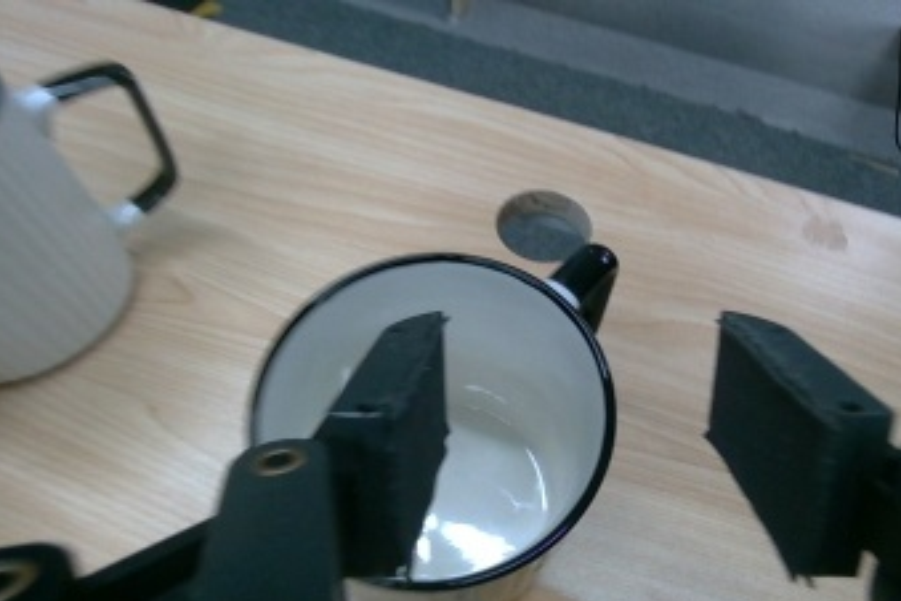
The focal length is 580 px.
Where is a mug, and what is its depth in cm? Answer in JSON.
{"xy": [51, 261], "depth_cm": 20.7}
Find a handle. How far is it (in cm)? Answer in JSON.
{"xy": [102, 75], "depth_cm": 21.4}
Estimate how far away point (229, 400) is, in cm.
23.3
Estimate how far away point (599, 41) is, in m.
1.410
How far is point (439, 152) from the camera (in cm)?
32.2
